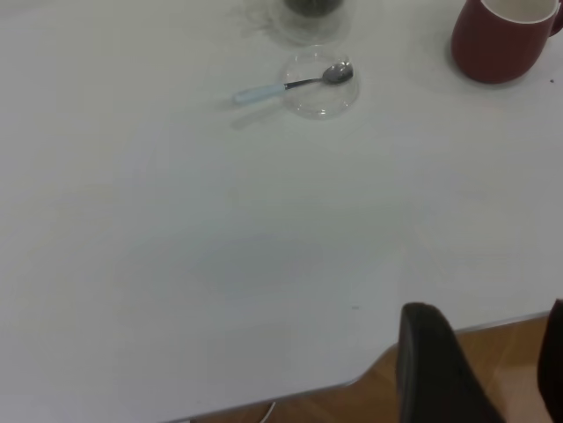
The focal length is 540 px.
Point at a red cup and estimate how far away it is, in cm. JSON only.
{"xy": [499, 39], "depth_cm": 52.3}
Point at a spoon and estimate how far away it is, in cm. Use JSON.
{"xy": [340, 72], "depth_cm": 57.8}
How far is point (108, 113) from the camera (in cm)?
56.0
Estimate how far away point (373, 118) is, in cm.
55.6
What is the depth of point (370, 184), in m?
0.52
